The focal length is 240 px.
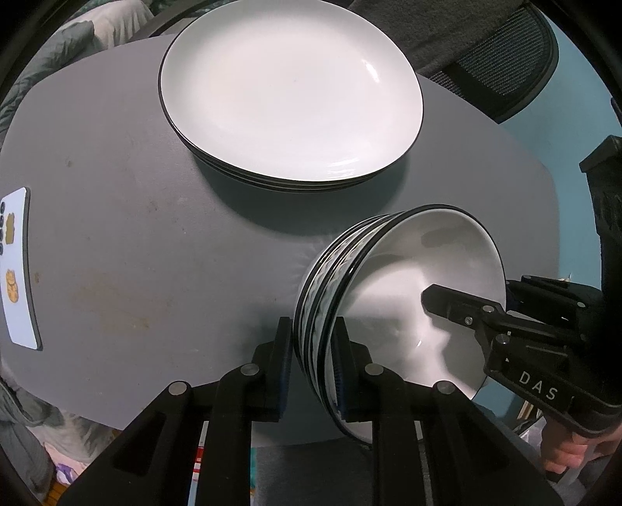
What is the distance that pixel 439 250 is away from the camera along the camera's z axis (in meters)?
0.121

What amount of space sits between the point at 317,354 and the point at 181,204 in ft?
0.406

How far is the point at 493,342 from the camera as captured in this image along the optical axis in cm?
7.2

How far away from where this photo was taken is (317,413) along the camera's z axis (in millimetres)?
170

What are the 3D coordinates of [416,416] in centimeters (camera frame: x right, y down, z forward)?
(3.4, 4.9, 6.0)

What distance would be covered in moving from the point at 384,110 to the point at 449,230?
0.346 ft

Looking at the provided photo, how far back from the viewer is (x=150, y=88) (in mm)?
118

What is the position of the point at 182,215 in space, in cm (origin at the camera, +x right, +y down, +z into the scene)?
(-8.2, -3.1, 13.7)

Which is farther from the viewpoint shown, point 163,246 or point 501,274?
point 163,246

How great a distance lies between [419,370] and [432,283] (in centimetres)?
5.7

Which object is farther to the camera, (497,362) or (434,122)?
(434,122)

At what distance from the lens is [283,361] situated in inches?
3.27

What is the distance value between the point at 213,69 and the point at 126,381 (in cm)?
24.3

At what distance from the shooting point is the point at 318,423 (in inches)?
6.74

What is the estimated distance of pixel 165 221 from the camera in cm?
13.4

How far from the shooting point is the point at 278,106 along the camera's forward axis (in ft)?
0.462

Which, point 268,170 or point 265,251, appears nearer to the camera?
point 268,170

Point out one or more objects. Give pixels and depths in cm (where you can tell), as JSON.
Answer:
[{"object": "phone", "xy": [16, 268]}, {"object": "grey table", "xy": [128, 242], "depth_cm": 12.7}, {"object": "dark mesh office chair", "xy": [502, 50]}]
